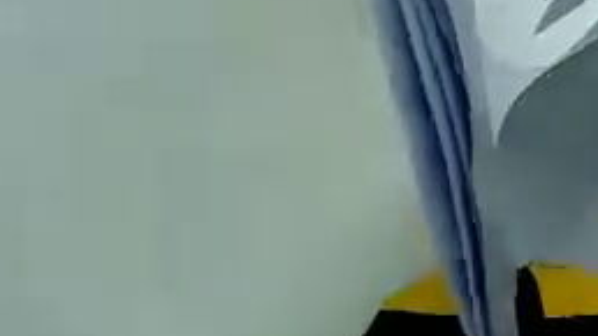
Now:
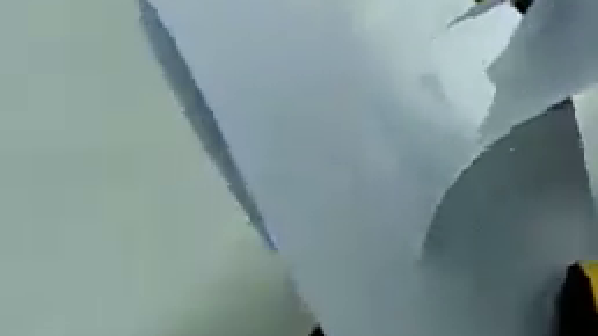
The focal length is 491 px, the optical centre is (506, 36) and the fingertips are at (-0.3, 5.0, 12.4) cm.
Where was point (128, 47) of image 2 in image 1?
[208, 70]
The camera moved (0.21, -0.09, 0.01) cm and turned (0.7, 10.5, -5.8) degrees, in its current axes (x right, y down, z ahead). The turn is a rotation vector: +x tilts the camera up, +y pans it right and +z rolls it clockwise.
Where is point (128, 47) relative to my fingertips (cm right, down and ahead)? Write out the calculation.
Same point in image 1: (208, 70)
Lens distortion: too large to triangulate
Depth ≈ 17.8 cm
Right of the camera ≈ -17.6 cm
Down from the camera ≈ 0.5 cm
Offset = (right, down, depth) - fingertips = (-17.6, 0.5, 17.8) - (-0.3, 5.0, 12.4) = (-17.3, -4.5, 5.4) cm
Would closing now pinch that exact spot? no
